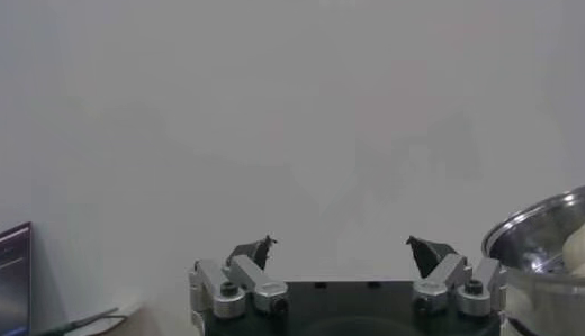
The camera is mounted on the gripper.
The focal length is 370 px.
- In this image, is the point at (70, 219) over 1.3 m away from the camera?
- No.
